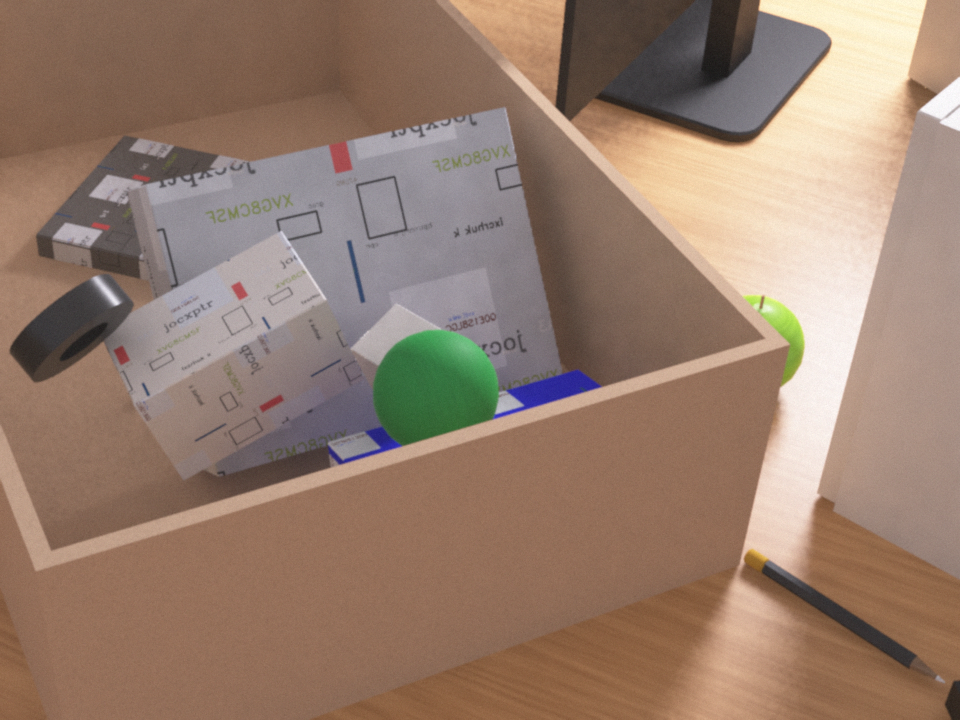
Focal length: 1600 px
Question: How far should the jaws open to grab the box at (232, 355)?
Answer: around 11.5cm

Question: what's the real distance the box at (232, 355) to the pencil at (838, 614)
Answer: around 37.4cm

